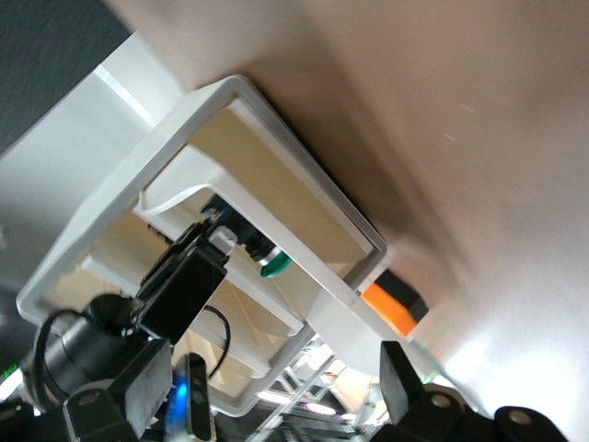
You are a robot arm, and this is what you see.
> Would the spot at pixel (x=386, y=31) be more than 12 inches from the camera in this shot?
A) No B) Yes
A) No
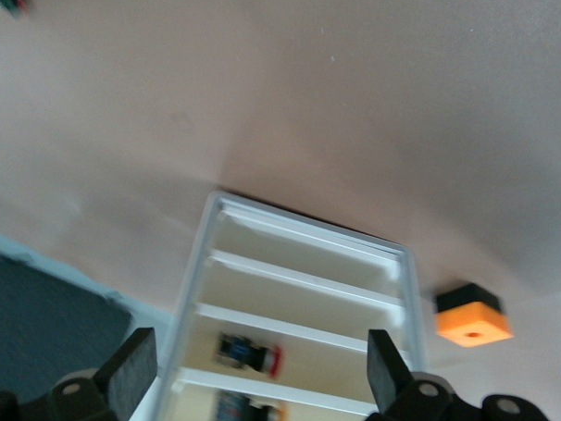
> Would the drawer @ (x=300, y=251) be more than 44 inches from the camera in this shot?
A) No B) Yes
A) No
